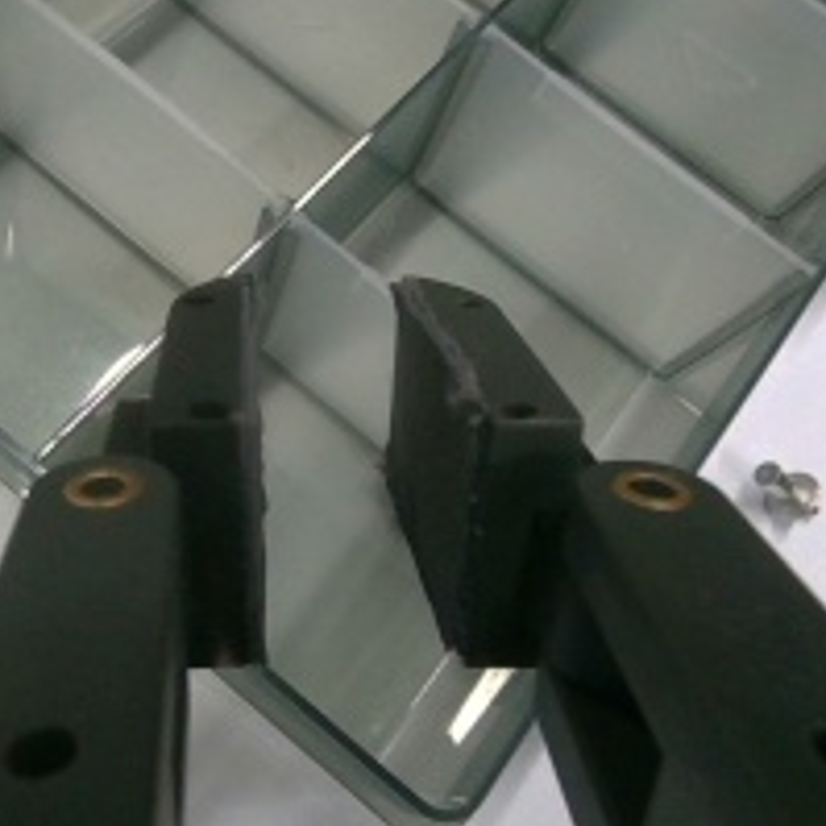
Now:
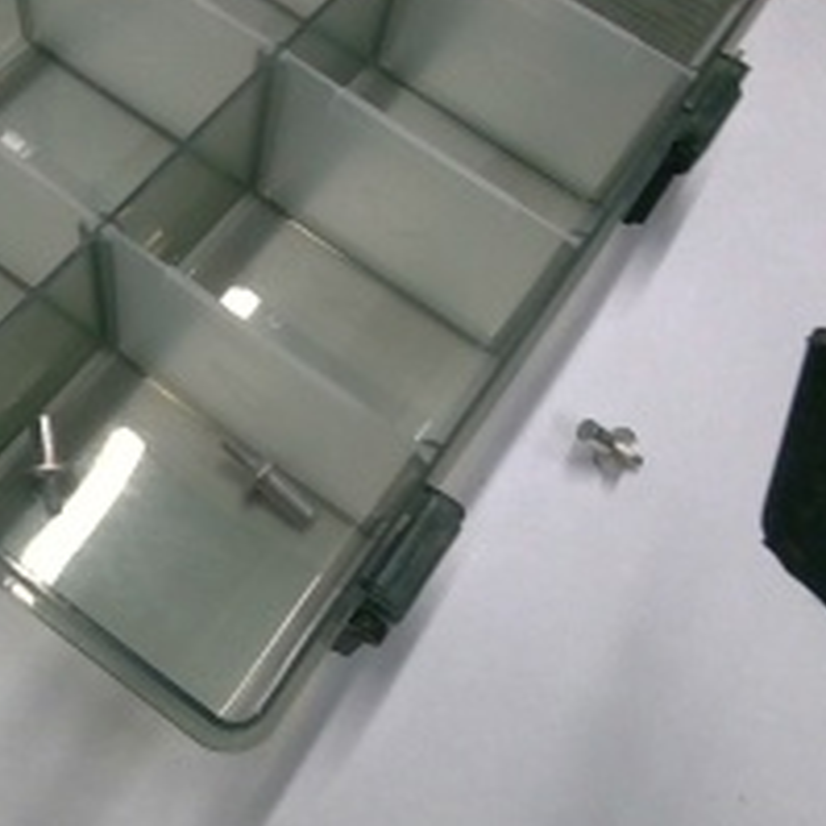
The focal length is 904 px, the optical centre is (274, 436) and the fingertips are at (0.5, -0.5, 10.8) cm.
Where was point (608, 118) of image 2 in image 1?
[811, 129]
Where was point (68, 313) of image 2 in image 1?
[244, 305]
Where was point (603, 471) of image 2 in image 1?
[775, 518]
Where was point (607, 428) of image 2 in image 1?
[786, 472]
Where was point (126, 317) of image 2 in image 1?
[286, 315]
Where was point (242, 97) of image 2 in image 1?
[438, 73]
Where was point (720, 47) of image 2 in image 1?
out of view
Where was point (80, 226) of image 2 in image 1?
[265, 209]
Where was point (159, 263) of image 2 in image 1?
[354, 261]
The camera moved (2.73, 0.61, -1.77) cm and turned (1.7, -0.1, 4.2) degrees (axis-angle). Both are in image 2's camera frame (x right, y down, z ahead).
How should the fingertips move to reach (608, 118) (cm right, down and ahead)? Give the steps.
In image 1: (811, 129)
Lens distortion: small
Without the rotation = (811, 129) rotated by (-1.7, 0.1, -4.2) degrees = (785, 120)
Parallax in x = 785 - 608 = 177 px
Pixels from centre = 785 - 274 = 511 px
Depth = (focal length * move right - pixels from centre * move ahead) / parallax = (904 * 2.73 - 511 * (-1.77)) / 177 = (2467.92 - (-904.47)) / 177 = 3372.39 / 177 = 19.1 cm
Right of the camera = (x - centre x) * depth / focal length = (608 - 274) * 19.1 / 904 = 7.1 cm
Down from the camera = (y - centre y) * depth / focal length = (118 - 436) * 19.1 / 904 = -6.7 cm
Offset = (right, down, depth) - fingertips = (7.1, -6.7, 19.1) - (0.5, -0.5, 10.8) = (6.6, -6.2, 8.3) cm
Is that point where the fingertips would close? no
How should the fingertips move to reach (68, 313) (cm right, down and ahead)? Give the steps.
In image 1: (244, 305)
Lens distortion: small
Without the rotation = (244, 305) rotated by (-1.7, 0.1, -4.2) degrees = (237, 335)
Parallax in x = 237 - 68 = 169 px
Pixels from centre = 237 - 274 = -37 px
Depth = (focal length * move right - pixels from centre * move ahead) / parallax = (904 * 2.73 - (-37) * (-1.77)) / 169 = (2467.92 - 65.49) / 169 = 2402.43 / 169 = 14.2 cm
Right of the camera = (x - centre x) * depth / focal length = (68 - 274) * 14.2 / 904 = -3.2 cm
Down from the camera = (y - centre y) * depth / focal length = (313 - 436) * 14.2 / 904 = -1.9 cm
Offset = (right, down, depth) - fingertips = (-3.2, -1.9, 14.2) - (0.5, -0.5, 10.8) = (-3.7, -1.4, 3.4) cm
Is that point where the fingertips would close? no
